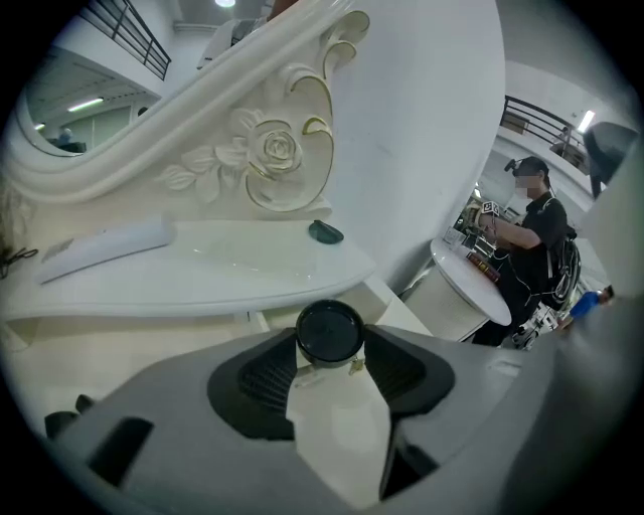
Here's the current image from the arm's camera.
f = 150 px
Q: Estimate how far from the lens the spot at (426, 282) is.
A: Estimated at 716 millimetres.
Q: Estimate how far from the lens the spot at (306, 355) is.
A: Estimated at 89 millimetres.
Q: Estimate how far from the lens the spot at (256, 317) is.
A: Estimated at 120 millimetres.
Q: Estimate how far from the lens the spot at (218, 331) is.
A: Estimated at 150 millimetres.
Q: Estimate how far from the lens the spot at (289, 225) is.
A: Estimated at 214 millimetres.
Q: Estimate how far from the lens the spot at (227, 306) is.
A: Estimated at 98 millimetres.
